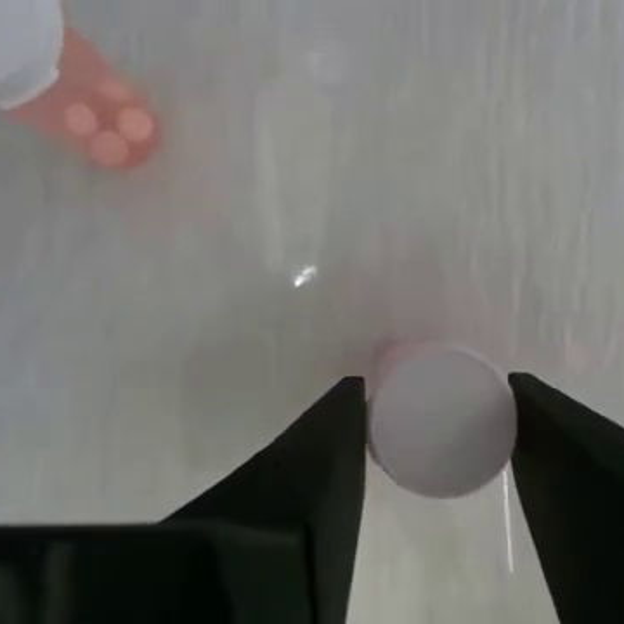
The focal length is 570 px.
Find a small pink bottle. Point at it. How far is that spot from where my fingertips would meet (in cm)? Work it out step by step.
Where the fingertips would meet: at (448, 406), depth ≈ 10.9 cm
Small pink bottle: at (439, 422), depth ≈ 9.6 cm
Forward = object depth − fingertip depth = 9.6 − 10.9 = -1.3 cm
Right of the fingertips ≈ -0.3 cm
Down from the fingertips ≈ 0.0 cm
Distance = √(forward² + right² + down²) = √((-1.3)² + (-0.3)² + 0.0²) = 1.3 cm
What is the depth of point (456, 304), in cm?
15.8
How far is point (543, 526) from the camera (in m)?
0.088
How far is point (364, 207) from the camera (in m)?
0.156
